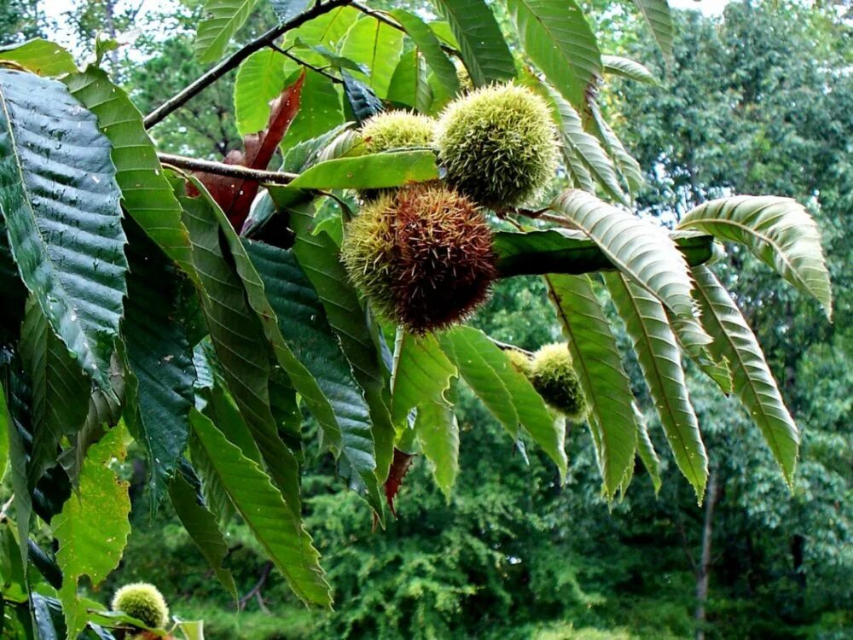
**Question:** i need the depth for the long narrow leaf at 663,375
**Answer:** It's roughly 0.662 metres from the lens.

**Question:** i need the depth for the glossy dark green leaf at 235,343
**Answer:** It's roughly 0.561 metres from the lens.

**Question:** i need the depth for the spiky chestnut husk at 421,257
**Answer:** It's roughly 0.597 metres from the lens.

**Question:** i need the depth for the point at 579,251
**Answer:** It's roughly 0.571 metres from the lens.

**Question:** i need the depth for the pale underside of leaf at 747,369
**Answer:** It's roughly 0.657 metres from the lens.

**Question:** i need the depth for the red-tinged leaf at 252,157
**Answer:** It's roughly 0.654 metres from the lens.

